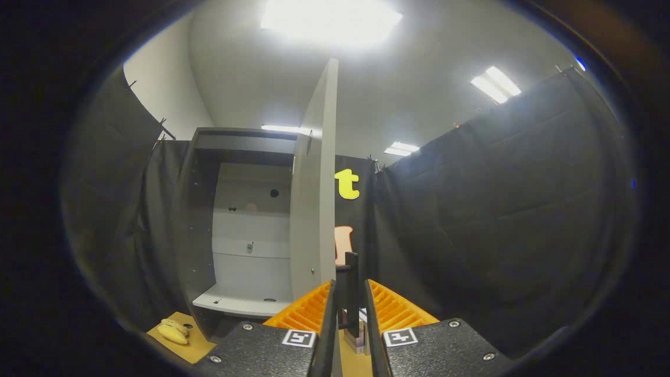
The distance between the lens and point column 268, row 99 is 200.6 cm.
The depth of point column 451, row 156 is 88.3 cm.
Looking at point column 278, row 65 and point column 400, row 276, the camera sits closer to point column 400, row 276.
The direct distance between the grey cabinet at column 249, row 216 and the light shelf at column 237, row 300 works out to 39.1 cm.
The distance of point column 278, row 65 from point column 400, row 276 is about 229.3 cm.
